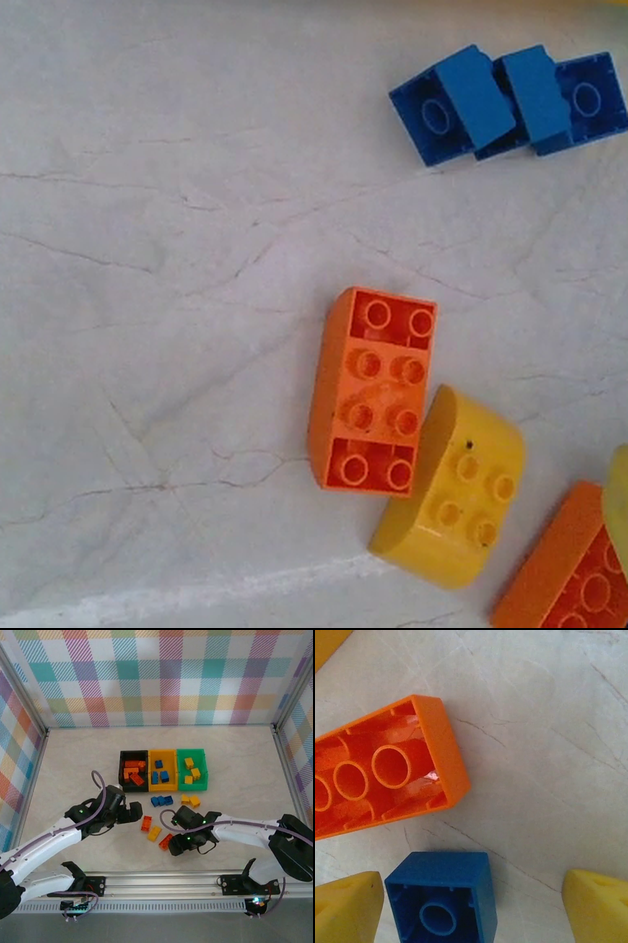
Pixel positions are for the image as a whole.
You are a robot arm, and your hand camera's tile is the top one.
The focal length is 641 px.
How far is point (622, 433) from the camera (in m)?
0.258
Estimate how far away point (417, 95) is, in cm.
22.9
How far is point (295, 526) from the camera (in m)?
0.211
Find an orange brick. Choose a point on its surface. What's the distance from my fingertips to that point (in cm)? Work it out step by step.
Where the fingertips would meet: pixel (283, 481), depth ≈ 9.3 cm
Orange brick: pixel (376, 389), depth ≈ 20.3 cm
Ahead = object depth - fingertip depth = 20.3 - 9.3 = 11.0 cm
Right of the fingertips ≈ 3.0 cm
Down from the fingertips ≈ 1.2 cm
Total distance = √(ahead² + right² + down²) = √(11.0² + 3.0² + 1.2²) = 11.5 cm
